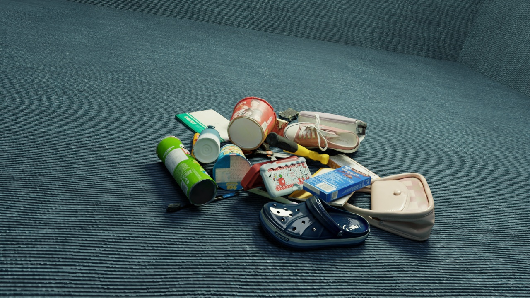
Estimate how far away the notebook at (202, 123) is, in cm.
123.4
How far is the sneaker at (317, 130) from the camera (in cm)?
114.2
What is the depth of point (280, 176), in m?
0.885
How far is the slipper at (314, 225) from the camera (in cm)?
82.1
